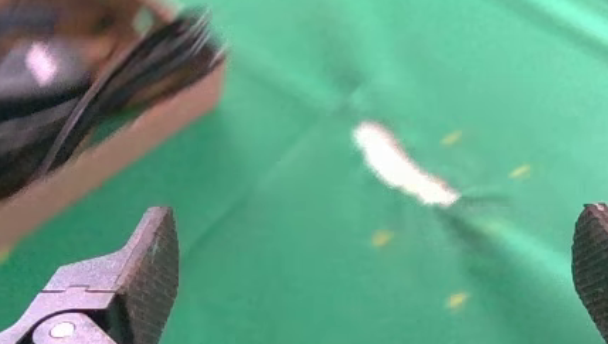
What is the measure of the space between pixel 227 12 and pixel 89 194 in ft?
0.740

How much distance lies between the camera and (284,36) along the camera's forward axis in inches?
21.62

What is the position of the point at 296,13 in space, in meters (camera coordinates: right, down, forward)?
(-0.006, -0.146, 0.572)

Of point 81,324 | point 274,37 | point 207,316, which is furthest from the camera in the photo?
point 274,37

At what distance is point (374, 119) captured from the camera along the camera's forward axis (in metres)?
0.504

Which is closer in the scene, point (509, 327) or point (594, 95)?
point (509, 327)

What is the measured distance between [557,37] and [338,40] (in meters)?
0.233

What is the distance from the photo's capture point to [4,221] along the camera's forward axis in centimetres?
36.9

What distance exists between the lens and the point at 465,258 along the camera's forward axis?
434 mm

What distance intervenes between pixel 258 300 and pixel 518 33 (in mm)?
391

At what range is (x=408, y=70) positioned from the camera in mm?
548

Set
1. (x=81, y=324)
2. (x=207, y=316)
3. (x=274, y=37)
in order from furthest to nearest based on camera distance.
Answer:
(x=274, y=37), (x=207, y=316), (x=81, y=324)

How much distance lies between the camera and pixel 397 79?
537 millimetres

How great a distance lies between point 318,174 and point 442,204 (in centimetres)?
9.7

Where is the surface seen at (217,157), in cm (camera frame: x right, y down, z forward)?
(-6.2, -1.0, 45.6)

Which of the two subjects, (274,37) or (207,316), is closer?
(207,316)

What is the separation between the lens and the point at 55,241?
39.3cm

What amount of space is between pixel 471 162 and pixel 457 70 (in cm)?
10.9

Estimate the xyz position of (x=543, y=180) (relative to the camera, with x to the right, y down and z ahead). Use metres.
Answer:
(0.195, 0.007, 0.491)

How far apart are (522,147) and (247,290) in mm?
266

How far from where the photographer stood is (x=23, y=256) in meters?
0.384

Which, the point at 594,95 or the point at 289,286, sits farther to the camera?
the point at 594,95

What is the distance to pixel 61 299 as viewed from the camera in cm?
11.6
